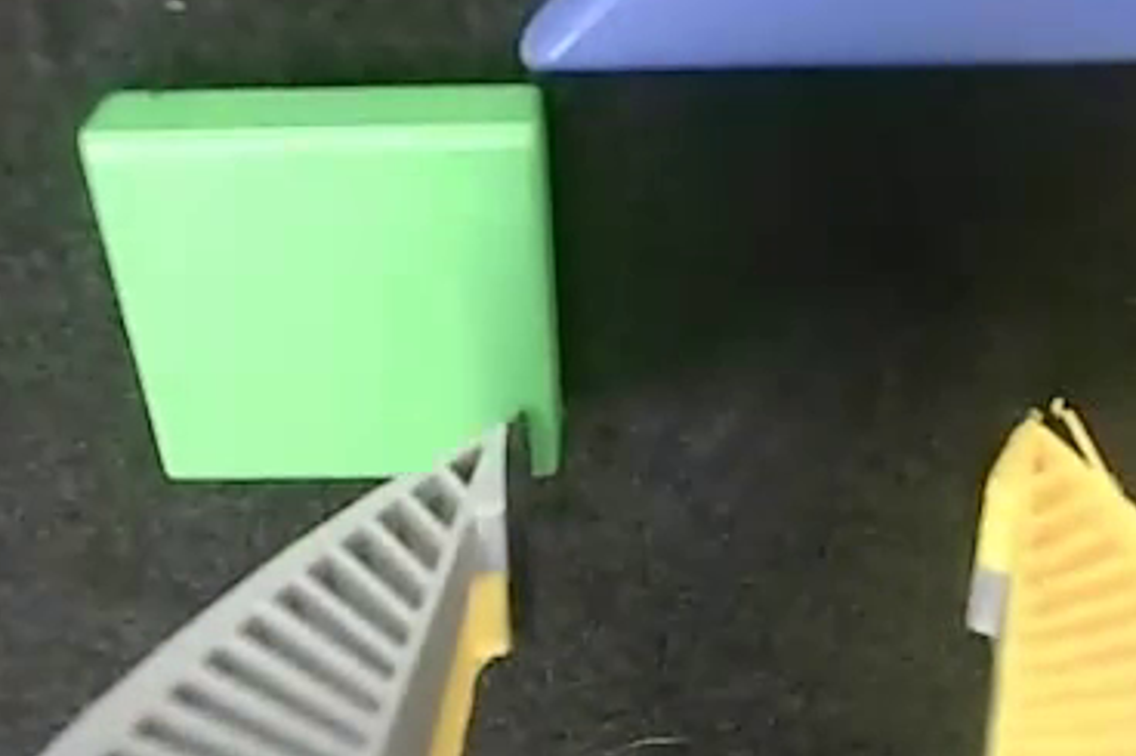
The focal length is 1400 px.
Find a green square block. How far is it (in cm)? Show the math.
Position in the image: (331, 257)
Edge pixels: (119, 289), (551, 275)
Size in the image = √((551 - 119)² + (289 - 275)²) = 432 px
Actual size ≈ 3.5 cm
Depth = focal length · actual size / size in the image = 1400 · 3.5 / 432 = 11.3 cm
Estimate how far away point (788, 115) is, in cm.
11.3
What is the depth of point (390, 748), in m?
0.090
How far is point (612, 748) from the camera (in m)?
0.159
